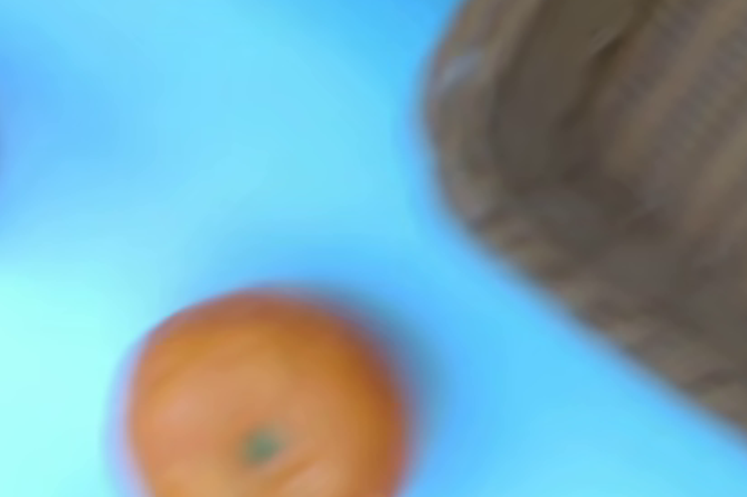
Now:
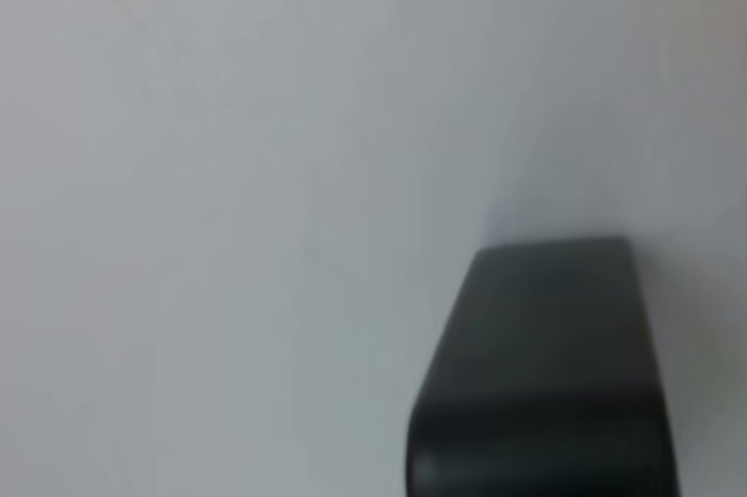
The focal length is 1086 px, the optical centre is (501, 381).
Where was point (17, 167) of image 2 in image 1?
out of view
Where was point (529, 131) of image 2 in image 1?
out of view
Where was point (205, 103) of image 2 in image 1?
out of view
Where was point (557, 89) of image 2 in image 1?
out of view
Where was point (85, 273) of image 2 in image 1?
out of view
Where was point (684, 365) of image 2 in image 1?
out of view
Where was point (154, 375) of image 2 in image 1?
out of view
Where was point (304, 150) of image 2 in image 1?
out of view
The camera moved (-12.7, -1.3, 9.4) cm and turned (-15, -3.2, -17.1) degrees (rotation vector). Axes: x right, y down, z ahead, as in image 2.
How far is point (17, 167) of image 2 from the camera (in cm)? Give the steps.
In image 1: out of view, so can't triangulate
Estimated depth ~ 23.0 cm
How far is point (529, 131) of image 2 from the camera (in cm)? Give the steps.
In image 1: out of view, so can't triangulate
Estimated depth ~ 22.2 cm
